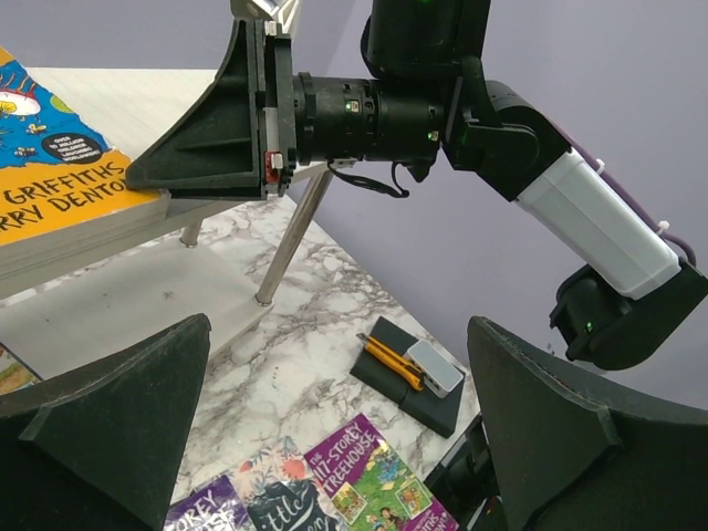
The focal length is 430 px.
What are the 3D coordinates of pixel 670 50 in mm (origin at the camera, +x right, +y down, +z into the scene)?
(465, -327, 636)

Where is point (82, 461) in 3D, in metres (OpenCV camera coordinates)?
(-0.051, 0.036, 0.080)

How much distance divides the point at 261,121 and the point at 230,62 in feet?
0.13

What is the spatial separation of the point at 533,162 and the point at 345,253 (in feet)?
2.43

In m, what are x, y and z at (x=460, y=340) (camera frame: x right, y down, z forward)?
(0.226, 0.152, 0.953)

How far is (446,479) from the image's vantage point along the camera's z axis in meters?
0.65

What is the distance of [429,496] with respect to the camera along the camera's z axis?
59.1 centimetres

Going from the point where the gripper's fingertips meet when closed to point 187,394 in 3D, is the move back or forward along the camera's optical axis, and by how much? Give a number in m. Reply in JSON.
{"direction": "back", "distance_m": 0.021}

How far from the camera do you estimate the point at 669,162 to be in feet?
2.20

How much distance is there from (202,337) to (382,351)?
64.3 centimetres

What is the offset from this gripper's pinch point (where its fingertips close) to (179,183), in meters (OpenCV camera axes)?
(-0.102, -0.073, 0.115)

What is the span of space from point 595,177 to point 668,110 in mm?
477

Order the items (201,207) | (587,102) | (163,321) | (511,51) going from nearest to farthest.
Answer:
(201,207) → (163,321) → (587,102) → (511,51)

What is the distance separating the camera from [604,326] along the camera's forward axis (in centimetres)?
40.7

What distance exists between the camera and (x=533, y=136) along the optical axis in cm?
29.2

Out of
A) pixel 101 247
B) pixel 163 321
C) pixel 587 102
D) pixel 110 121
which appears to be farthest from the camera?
pixel 587 102

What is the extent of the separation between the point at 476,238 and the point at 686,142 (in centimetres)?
36.9

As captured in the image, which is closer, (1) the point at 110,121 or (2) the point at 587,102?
(1) the point at 110,121

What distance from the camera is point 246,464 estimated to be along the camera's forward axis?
20.21 inches

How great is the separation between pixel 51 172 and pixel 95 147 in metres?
0.04

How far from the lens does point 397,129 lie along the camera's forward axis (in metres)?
0.29

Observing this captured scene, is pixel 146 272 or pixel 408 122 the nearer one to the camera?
pixel 408 122

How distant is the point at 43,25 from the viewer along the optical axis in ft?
1.86

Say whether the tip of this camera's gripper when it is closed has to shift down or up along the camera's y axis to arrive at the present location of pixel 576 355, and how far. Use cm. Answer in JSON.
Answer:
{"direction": "down", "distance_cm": 6.6}

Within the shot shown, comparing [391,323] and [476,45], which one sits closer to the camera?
[476,45]

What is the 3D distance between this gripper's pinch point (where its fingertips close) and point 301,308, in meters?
0.68

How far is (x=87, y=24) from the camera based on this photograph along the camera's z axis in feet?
1.97
